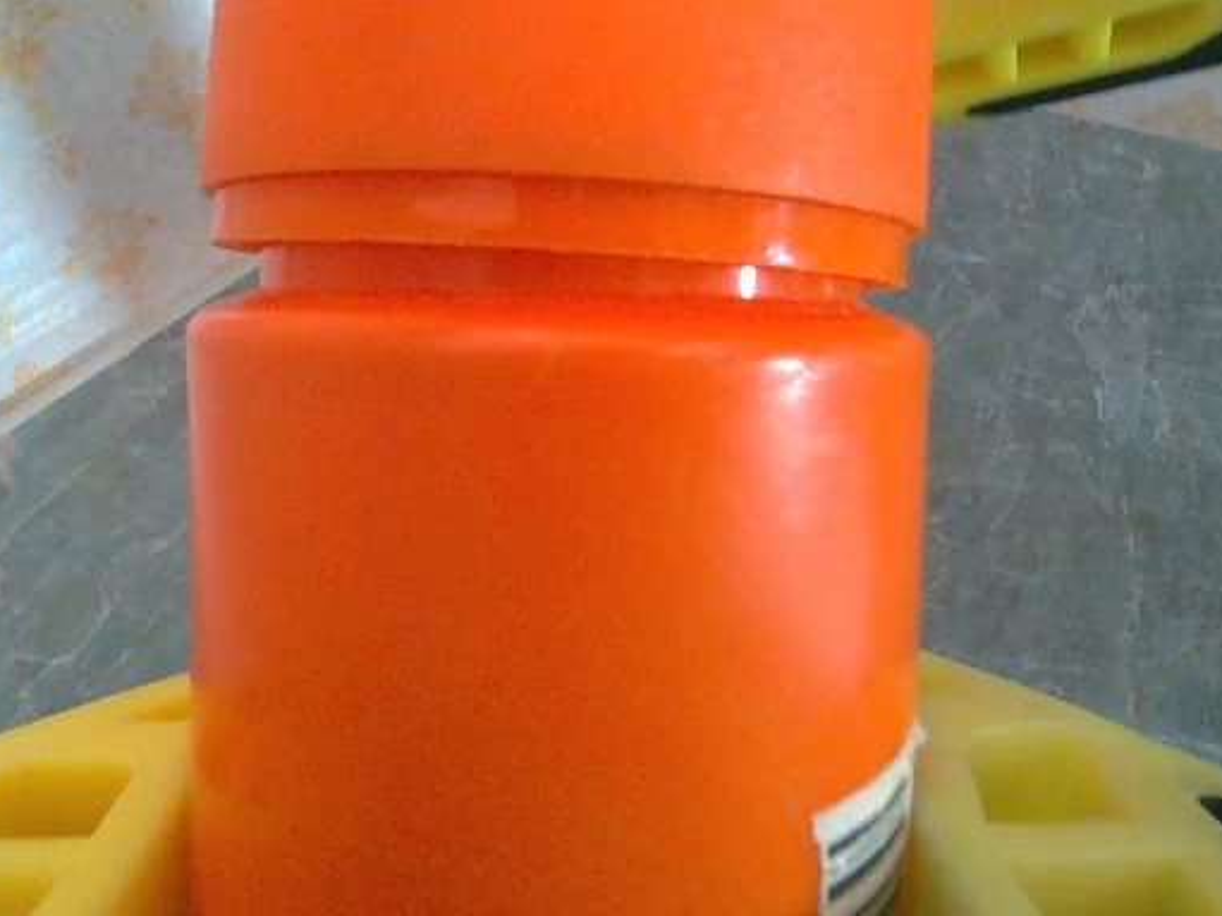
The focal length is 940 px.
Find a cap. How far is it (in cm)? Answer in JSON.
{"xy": [565, 29], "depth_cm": 4.9}
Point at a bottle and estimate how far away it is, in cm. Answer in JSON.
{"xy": [551, 582], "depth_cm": 5.0}
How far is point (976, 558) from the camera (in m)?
0.356
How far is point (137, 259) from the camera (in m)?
0.541
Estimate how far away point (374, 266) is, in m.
0.056
